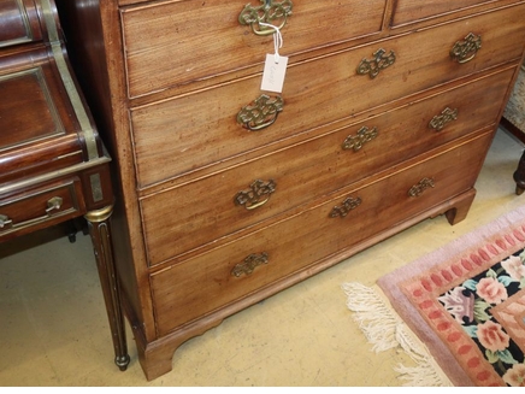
Q: How long would a straight line from the long drawer @ 319,92 to the point at 402,19 be? (in metres) Format: JSON
A: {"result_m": 0.23}
Q: The long drawer @ 319,92 — depth? (in metres) Format: JSON
A: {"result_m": 1.93}
Q: Estimate the camera's range to the white paper tag @ 273,72. (in metres) Format: JSON
A: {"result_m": 1.79}
Q: What depth does the camera see the fluted table leg @ 108,280 at? (in metres) Format: JSON
A: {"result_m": 1.95}
Q: What's the camera depth reading for the point at 74,187? (in metres) Format: JSON
A: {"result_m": 1.71}
Q: What is the Euclidean distance between the white paper tag @ 273,72 and the fluted table leg @ 108,280? (in metres) Format: JSON
A: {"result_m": 0.59}
Q: How far is the point at 255,42 from me, looking through this camera? (in metres) Format: JSON
A: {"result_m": 1.74}
